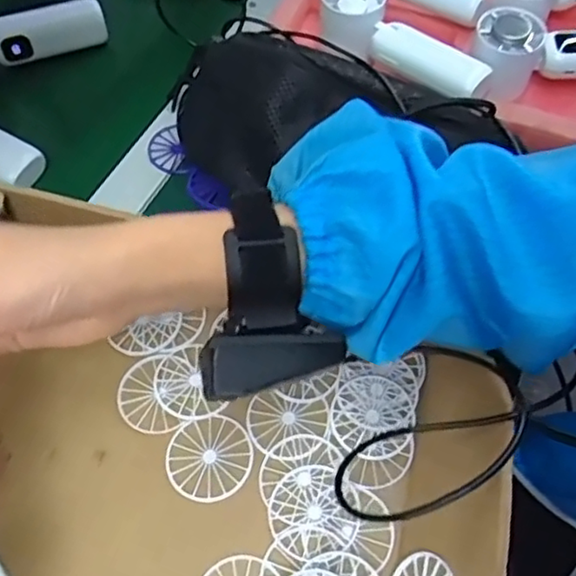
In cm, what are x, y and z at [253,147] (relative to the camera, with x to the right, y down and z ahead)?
(-2.4, -9.8, 43.8)

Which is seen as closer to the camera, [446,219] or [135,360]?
[446,219]

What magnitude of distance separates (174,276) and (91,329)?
0.047 metres

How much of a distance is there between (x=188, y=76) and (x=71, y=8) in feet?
0.412

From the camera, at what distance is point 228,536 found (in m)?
0.358

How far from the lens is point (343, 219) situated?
0.953ft

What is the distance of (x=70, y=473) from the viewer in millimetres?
382

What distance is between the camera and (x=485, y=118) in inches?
17.37

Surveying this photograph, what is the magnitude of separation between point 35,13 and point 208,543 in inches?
17.76

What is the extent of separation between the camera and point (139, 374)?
16.03 inches

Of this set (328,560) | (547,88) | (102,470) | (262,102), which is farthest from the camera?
(547,88)

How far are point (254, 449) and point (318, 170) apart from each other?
175mm

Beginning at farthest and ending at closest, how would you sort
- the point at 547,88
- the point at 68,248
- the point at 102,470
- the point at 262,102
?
the point at 547,88, the point at 262,102, the point at 102,470, the point at 68,248

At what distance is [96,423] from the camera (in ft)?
1.293

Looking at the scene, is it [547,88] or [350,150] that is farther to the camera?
[547,88]

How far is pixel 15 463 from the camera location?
1.262ft

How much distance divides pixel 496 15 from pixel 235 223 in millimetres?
337

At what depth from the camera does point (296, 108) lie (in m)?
0.440

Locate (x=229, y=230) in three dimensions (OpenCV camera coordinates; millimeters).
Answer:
(-27, -27, 296)

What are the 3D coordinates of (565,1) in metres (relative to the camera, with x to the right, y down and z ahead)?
(0.251, -0.259, 0.555)

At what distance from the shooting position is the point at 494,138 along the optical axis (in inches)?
17.72

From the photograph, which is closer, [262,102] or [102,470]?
[102,470]

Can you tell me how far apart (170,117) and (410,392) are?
30.2cm
